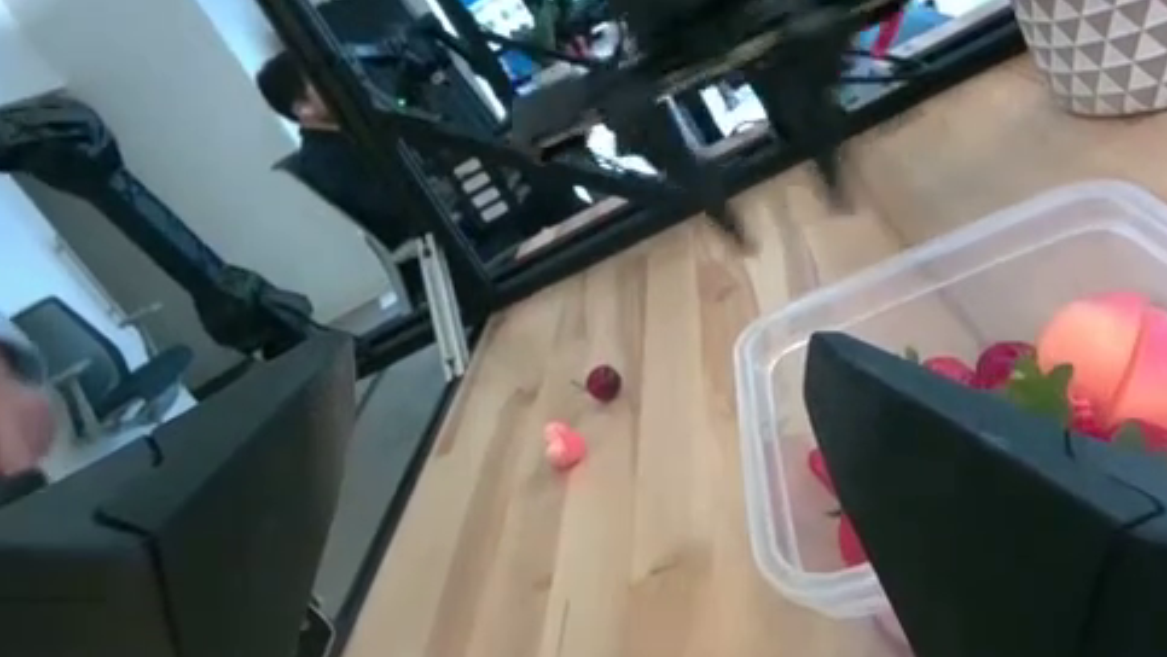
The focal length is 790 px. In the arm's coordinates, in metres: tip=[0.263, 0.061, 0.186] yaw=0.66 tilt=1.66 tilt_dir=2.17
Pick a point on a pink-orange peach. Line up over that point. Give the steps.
Pink-orange peach: at (1136, 353)
Spot straight below the gripper: below the picture
Error right in the picture ≈ 0.133 m
Error up in the picture ≈ 0.135 m
Picture right, in the arm's axes = (cos(yaw), sin(yaw)) = (cos(0.66), sin(0.66)) = (0.790, 0.613)
Picture up, in the arm's axes = (-sin(yaw), cos(yaw)) = (-0.613, 0.790)
Move = error right · picture right + error up · picture up = 0.133 · (0.790, 0.613) + 0.135 · (-0.613, 0.790) = (0.022, 0.188) m
Goal = tip + move = (0.263, 0.061) + (0.022, 0.188) = (0.285, 0.249) m
Length of the move = √(0.022² + 0.188²) = 0.189 m
Lined up before the move (within 0.02 m)? 0.189 ≥ 0.02, so no
